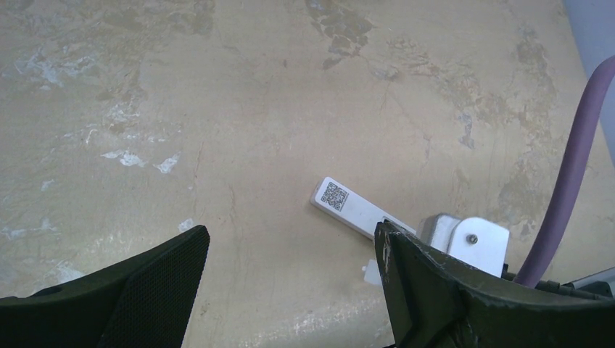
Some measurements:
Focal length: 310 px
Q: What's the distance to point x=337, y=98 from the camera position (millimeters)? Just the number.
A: 418
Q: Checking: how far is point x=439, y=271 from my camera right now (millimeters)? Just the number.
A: 87
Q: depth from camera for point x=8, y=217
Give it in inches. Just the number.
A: 11.0
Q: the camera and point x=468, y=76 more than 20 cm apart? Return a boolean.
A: True
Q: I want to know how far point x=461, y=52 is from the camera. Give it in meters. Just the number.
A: 0.514
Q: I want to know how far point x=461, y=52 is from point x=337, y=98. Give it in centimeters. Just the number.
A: 25.6
